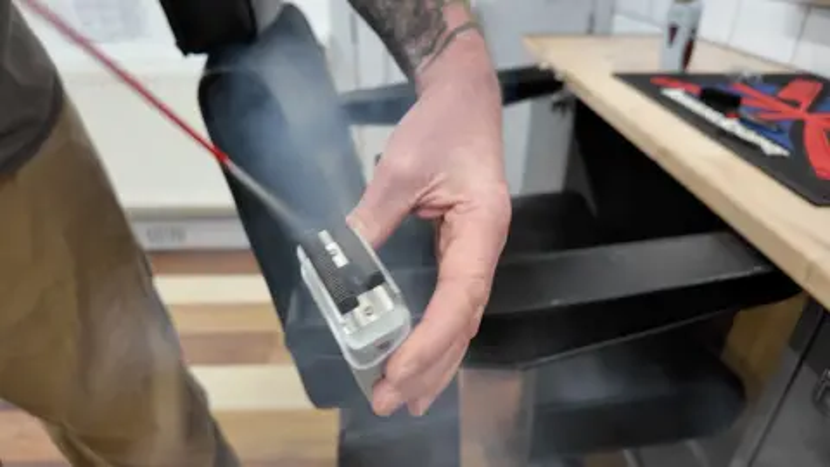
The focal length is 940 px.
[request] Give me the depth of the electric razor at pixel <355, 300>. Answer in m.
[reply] 0.405 m
